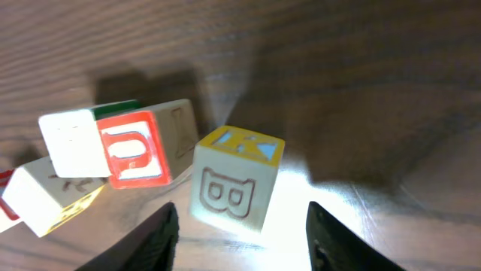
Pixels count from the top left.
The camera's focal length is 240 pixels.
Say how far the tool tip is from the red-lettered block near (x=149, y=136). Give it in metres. 0.048 meters
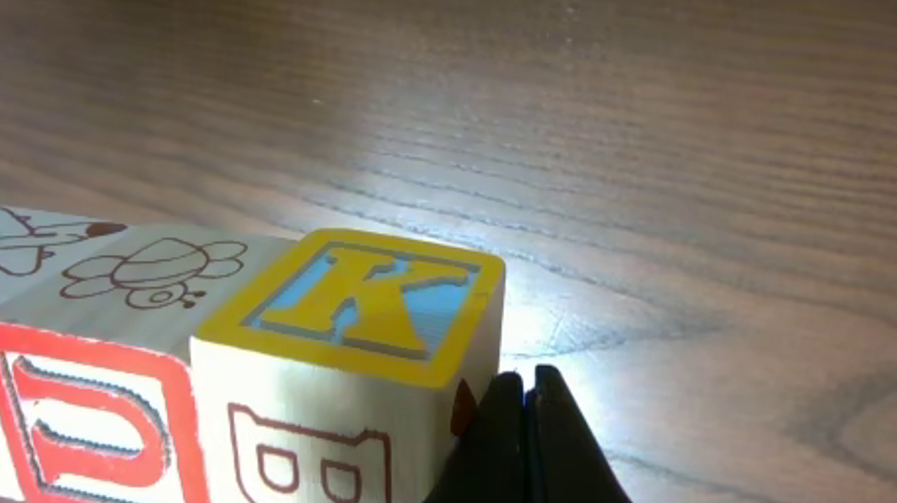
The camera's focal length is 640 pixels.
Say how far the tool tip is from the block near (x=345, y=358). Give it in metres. 0.031 meters
